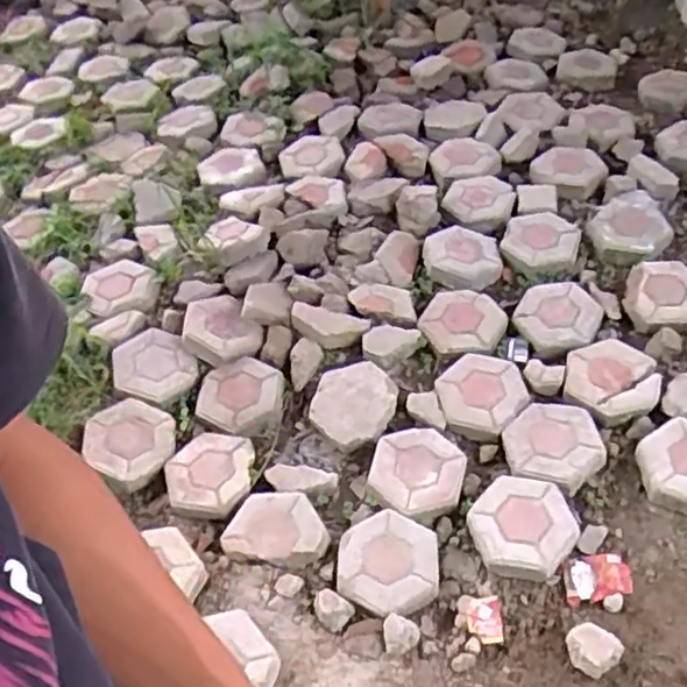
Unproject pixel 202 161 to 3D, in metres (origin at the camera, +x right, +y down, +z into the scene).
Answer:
(-0.425, -0.549, 2.200)

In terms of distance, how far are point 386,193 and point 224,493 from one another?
0.934 metres

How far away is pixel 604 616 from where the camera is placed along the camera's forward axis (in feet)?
4.307

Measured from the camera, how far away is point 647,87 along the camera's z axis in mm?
2193

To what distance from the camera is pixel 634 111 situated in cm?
218.0

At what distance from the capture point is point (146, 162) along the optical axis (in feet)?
7.159

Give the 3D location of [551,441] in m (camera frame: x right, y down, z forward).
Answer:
(0.439, 0.208, 1.506)

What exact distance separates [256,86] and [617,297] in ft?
4.259

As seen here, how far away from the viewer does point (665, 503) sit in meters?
1.412

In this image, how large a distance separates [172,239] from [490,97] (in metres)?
1.123

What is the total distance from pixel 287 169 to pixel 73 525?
1851 millimetres

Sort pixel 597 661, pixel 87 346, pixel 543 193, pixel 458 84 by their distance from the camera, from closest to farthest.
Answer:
1. pixel 597 661
2. pixel 87 346
3. pixel 543 193
4. pixel 458 84

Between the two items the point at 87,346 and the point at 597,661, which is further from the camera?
the point at 87,346

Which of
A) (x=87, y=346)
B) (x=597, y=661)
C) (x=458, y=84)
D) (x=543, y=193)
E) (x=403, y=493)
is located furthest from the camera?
(x=458, y=84)

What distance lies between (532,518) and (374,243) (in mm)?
839

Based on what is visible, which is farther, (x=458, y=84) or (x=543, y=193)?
(x=458, y=84)

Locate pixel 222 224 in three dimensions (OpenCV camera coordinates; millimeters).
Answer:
(-333, -331, 2023)

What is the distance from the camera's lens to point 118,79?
8.254 feet

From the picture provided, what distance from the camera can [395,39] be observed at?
2.436m

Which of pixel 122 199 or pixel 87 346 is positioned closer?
pixel 87 346

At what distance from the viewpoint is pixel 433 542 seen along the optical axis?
4.617ft

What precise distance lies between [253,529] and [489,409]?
571 millimetres

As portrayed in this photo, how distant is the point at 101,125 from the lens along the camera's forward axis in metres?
2.352
